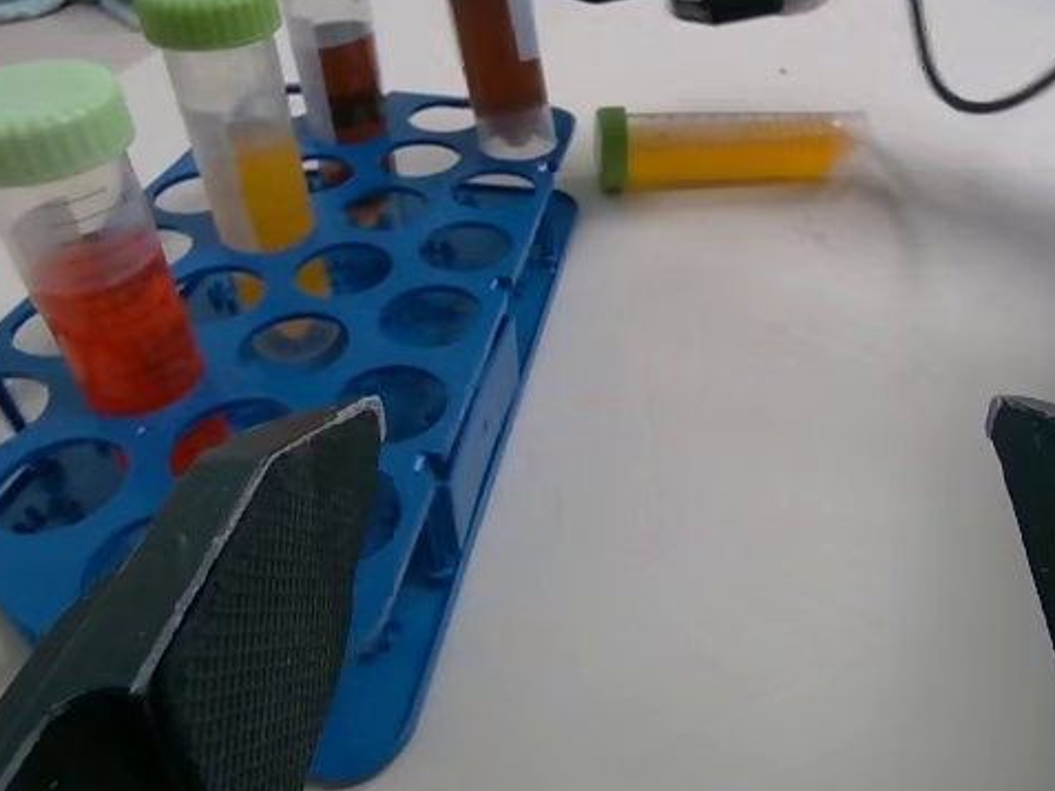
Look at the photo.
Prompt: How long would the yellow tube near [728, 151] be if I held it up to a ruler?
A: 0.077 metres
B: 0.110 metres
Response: B

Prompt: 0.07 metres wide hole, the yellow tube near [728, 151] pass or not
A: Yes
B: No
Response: A

